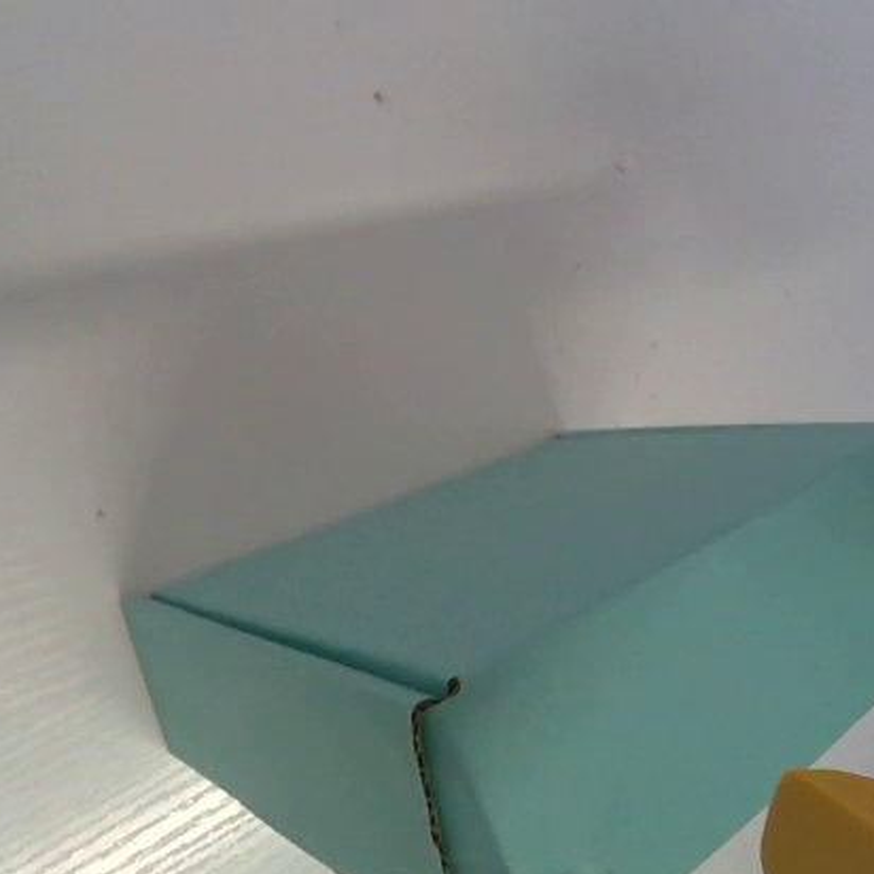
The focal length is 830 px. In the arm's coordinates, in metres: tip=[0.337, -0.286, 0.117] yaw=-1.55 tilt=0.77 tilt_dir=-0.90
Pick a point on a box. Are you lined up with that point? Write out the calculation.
Box: at (552, 722)
Spot straight below the gripper: (49, 661)
Offset right in the image ≈ 0.034 m
Offset up in the image ≈ 0.005 m (measured in the arm's xy plane; from this camera angle, the point appears below the landing spot)
Image right, in the arm's axes = (cos(yaw), sin(yaw)) = (cos(-1.55), sin(-1.55)) = (0.021, -1.000)
Image up, in the arm's axes = (-sin(yaw), cos(yaw)) = (1.000, 0.021)
Move = offset right * image right + offset up * image up = 0.034 * (0.021, -1.000) + 0.005 * (1.000, 0.021) = (0.006, -0.034) m
Goal = tip + move = (0.337, -0.286) + (0.006, -0.034) = (0.343, -0.320) m
Length of the move = sqrt(0.006^2 + (-0.034)^2) = 0.035 m
Lined up (within 0.02 m)? 0.035 >= 0.02, so no
